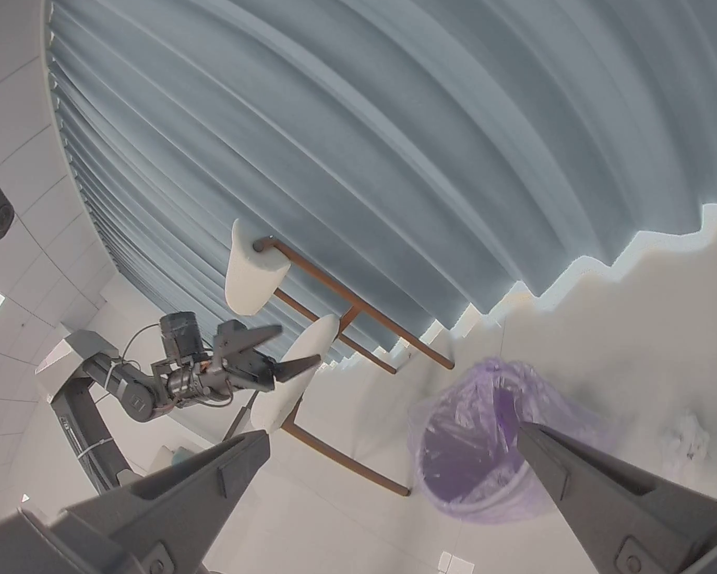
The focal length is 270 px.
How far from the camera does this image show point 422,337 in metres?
1.113

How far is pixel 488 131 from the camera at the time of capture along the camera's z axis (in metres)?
0.514

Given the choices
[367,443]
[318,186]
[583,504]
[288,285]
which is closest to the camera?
[583,504]

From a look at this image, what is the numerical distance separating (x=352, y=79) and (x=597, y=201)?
1.953ft

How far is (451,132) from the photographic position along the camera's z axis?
525mm

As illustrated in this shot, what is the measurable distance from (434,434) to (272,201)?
0.873 metres

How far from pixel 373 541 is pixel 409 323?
2.600 ft

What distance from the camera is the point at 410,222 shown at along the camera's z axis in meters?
0.721

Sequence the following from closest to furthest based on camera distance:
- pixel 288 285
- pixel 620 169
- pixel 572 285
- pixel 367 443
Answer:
pixel 620 169
pixel 572 285
pixel 367 443
pixel 288 285

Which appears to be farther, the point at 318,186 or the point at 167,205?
the point at 167,205

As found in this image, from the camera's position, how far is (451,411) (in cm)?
42.2

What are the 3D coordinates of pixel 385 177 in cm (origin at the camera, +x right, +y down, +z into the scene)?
(6.5, -28.8, 68.3)

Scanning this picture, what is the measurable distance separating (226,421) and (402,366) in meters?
3.699

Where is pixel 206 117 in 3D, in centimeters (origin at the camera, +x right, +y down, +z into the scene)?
(-49.1, -53.1, 73.1)

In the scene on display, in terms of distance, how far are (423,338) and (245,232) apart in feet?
2.629

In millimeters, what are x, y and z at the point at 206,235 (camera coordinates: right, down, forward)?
(-775, -262, 1300)

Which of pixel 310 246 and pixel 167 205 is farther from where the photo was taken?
pixel 167 205

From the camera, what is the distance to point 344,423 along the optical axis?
1.224 metres

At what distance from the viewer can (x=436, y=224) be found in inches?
28.42

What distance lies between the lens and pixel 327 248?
39.07 inches

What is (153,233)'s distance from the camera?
1.566m

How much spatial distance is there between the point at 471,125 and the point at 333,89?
0.339 metres
